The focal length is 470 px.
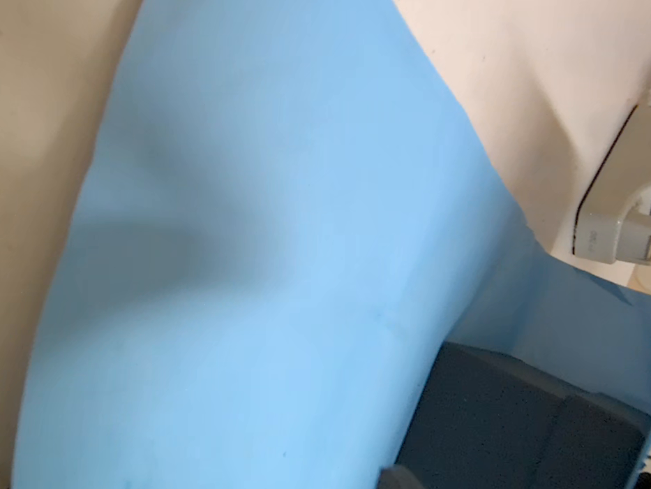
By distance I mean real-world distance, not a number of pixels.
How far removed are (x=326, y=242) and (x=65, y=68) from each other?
0.262 ft

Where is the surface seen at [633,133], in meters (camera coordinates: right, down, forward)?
(0.218, -0.078, 0.401)

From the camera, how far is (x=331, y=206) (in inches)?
5.04

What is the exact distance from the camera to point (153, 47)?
0.253 feet

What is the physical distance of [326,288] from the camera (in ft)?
0.45

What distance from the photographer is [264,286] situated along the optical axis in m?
0.12

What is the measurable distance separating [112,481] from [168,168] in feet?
0.23

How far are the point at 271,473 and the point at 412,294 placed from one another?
0.08 metres

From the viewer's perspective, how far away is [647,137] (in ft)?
1.30

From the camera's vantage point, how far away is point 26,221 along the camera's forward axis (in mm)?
69

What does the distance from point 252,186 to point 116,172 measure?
0.110 feet

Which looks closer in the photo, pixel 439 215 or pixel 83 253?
pixel 83 253

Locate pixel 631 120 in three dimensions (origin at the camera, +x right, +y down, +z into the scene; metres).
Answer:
(0.221, -0.088, 0.408)

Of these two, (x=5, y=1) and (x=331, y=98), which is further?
(x=331, y=98)

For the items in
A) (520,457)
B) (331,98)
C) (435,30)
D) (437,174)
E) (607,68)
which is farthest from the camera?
(607,68)

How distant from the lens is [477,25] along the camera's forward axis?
171 millimetres

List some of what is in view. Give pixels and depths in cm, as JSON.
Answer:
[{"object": "dark navy block", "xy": [515, 448], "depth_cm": 22.1}, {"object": "light blue sheet", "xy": [241, 245], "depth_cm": 10.9}]

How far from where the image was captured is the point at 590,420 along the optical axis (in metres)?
0.21
